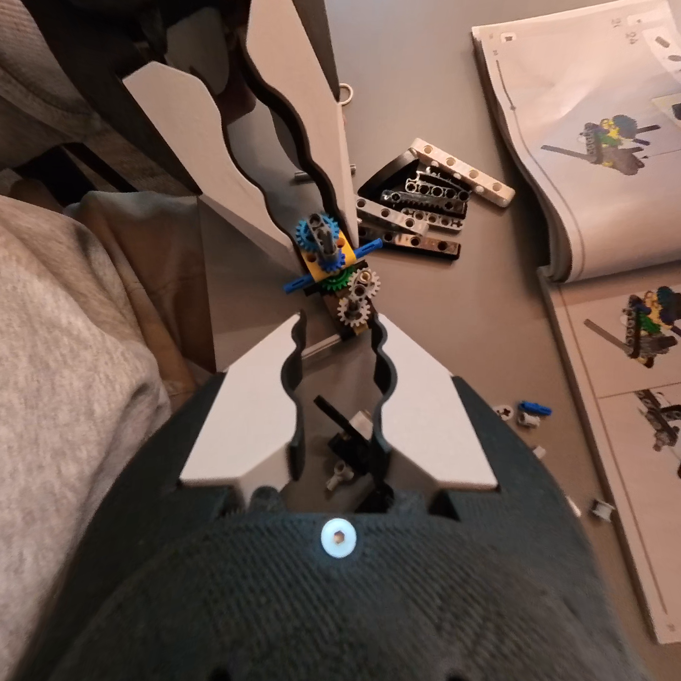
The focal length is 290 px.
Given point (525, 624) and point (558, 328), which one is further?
point (558, 328)

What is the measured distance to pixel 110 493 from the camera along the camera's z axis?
6.0cm

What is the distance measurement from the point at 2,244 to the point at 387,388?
0.199 m

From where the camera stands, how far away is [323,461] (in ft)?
0.530

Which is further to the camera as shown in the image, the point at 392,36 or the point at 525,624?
the point at 392,36

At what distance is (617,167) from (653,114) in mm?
50

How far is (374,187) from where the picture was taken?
0.562ft

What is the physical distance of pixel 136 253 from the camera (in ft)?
0.751

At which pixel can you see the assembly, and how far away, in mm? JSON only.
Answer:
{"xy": [328, 258], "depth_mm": 133}

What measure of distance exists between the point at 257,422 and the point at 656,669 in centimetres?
23.5

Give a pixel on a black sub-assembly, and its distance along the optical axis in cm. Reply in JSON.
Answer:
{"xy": [353, 442], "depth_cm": 14.9}

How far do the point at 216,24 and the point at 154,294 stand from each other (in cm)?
17.0

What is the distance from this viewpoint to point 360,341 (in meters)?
0.170

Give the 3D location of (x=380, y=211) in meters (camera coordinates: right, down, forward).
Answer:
(0.024, -0.078, 0.173)

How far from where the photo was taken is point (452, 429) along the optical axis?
0.074 m

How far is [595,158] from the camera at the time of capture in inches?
6.22

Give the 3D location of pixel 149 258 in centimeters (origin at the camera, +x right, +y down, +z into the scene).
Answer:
(-15.3, -6.6, 22.9)

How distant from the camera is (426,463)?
0.066m

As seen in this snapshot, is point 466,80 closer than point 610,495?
No
